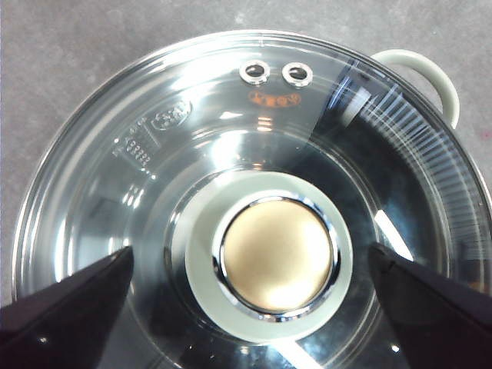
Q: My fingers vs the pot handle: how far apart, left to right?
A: 10.2 cm right
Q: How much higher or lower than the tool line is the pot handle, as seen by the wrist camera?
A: 6.8 cm up
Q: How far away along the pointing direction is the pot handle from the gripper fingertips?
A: 12.3 cm
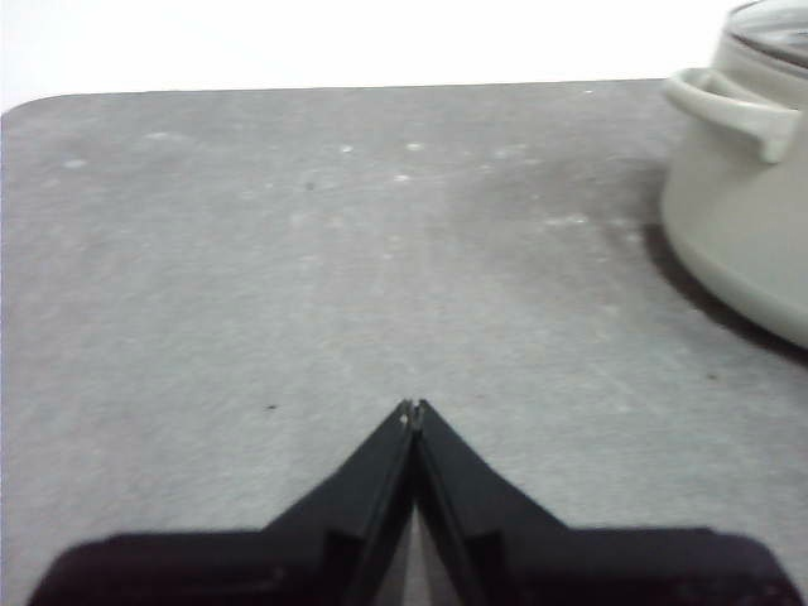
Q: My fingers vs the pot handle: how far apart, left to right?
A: 13.3 cm right
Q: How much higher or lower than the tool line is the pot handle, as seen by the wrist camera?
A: 7.0 cm up
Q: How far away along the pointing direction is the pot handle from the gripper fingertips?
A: 17.0 cm
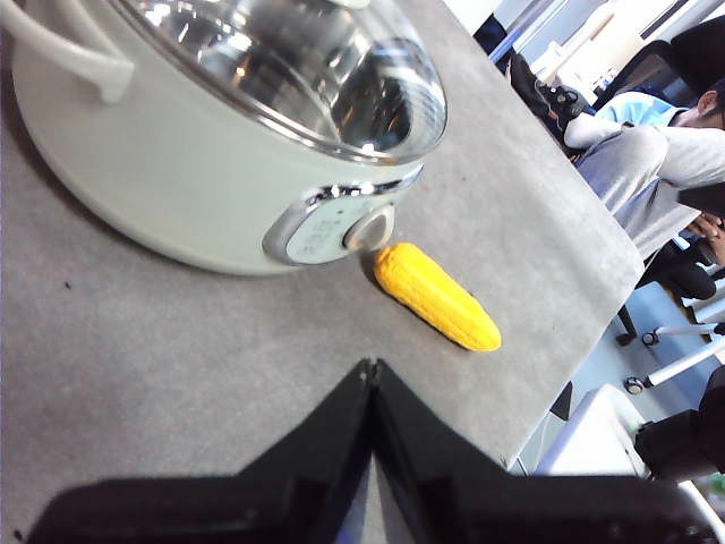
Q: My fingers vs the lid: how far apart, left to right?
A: 2.6 cm left
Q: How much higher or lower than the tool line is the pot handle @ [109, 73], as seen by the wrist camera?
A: 7.4 cm up
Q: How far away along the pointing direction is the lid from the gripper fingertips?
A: 33.1 cm
